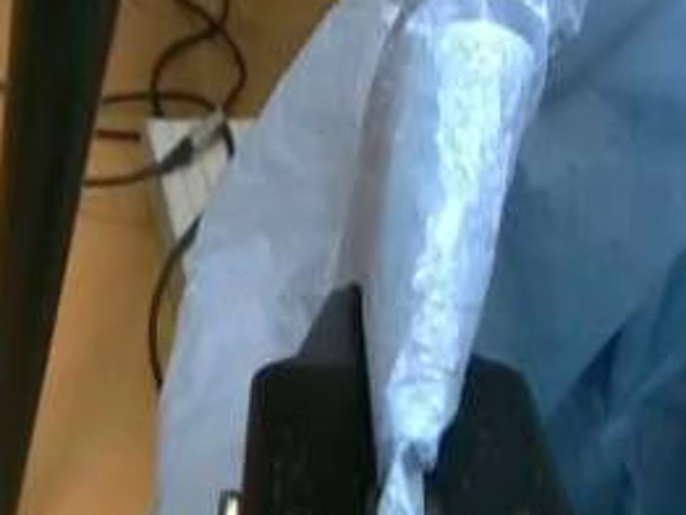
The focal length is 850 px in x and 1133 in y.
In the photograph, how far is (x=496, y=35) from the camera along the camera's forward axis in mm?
104

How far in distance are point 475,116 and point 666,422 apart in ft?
0.397

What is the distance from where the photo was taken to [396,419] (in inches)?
3.69

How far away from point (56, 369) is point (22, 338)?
0.977 feet

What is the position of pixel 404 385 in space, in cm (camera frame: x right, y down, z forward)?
(0.7, 1.1, 9.4)

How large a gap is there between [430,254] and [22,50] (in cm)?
32.1

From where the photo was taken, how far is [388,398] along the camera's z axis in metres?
0.094

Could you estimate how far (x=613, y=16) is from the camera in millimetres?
139

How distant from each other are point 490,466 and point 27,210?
1.143 feet

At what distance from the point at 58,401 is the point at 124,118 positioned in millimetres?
305

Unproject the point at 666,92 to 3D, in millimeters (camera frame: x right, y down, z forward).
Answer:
(54, -21, 147)

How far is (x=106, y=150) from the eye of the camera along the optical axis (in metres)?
0.896

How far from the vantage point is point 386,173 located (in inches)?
4.00

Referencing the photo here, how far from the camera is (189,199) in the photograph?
2.773ft

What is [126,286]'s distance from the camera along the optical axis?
806 mm

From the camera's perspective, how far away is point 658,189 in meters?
0.155

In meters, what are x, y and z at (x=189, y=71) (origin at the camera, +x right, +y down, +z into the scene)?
(-0.186, -0.167, 1.036)

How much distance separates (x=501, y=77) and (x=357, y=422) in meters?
0.035
